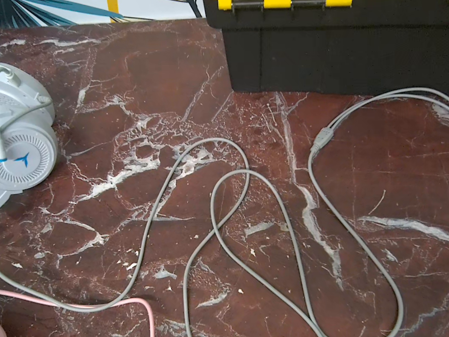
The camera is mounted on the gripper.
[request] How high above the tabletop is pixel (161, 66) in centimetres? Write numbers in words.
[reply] zero centimetres
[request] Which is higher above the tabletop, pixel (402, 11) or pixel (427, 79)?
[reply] pixel (402, 11)
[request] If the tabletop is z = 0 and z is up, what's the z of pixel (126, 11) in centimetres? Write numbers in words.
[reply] zero centimetres
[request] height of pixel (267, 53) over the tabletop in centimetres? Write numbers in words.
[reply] six centimetres
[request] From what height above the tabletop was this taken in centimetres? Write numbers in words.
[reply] thirty centimetres
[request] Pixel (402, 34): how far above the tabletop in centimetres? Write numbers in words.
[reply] nine centimetres
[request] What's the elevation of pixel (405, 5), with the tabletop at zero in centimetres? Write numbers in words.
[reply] twelve centimetres
